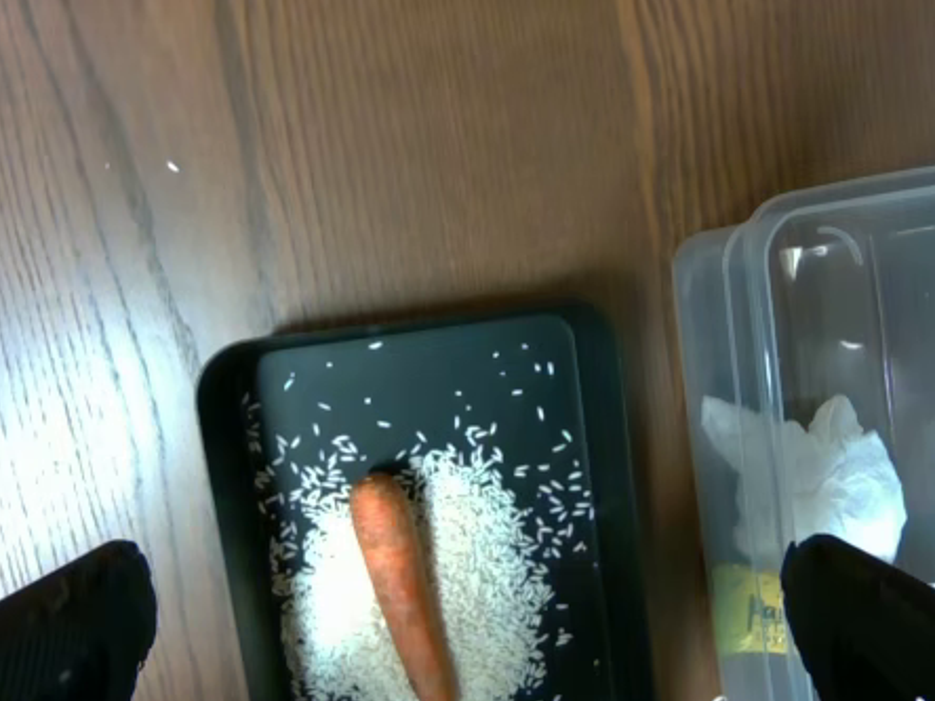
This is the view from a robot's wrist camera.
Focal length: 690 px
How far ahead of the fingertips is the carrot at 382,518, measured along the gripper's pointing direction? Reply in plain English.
Roughly 17.7 cm ahead of the tips.
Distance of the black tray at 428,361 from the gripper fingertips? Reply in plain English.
24.5 cm from the fingertips.
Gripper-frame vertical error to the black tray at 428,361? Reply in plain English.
The gripper should go 8.9 cm down.
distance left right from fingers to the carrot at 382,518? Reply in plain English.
3.7 cm to the left, roughly.
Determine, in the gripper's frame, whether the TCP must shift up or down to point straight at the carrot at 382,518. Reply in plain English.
Move down.
